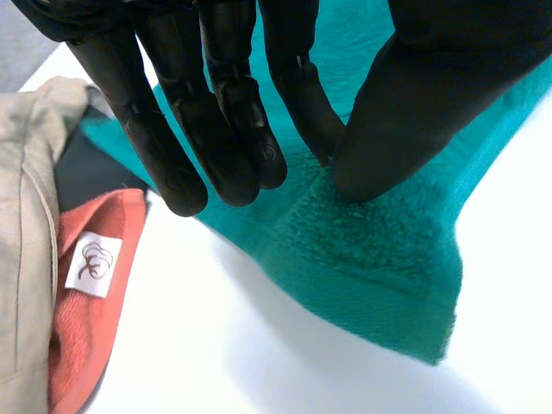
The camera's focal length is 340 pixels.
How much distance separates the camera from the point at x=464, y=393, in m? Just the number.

0.170

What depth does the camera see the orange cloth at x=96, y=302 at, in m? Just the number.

0.258

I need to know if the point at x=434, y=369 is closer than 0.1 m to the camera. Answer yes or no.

No.

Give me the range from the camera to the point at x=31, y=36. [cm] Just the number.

57.6

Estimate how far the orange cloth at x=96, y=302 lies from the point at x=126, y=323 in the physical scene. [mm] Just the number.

29

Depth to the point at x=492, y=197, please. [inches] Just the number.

8.1

